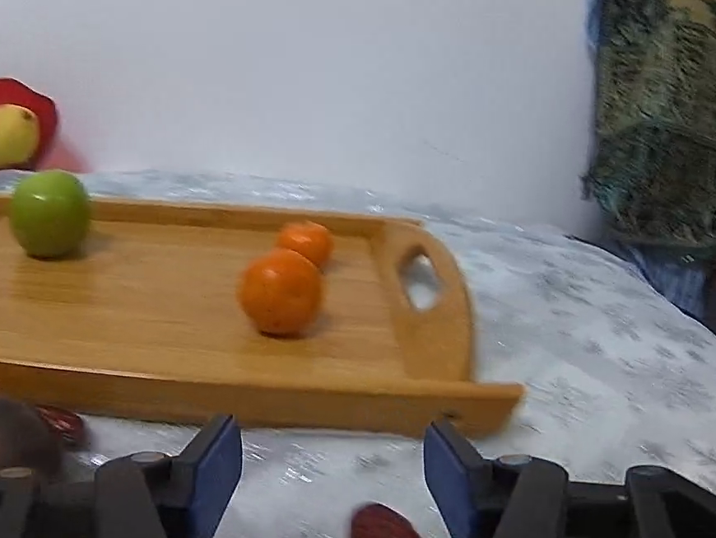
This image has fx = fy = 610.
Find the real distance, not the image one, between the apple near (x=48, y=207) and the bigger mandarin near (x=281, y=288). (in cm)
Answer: 17.6 cm
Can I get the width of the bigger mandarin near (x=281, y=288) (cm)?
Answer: 4.2 cm
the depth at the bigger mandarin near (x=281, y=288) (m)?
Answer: 0.298 m
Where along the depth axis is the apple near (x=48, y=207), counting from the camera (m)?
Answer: 0.360 m
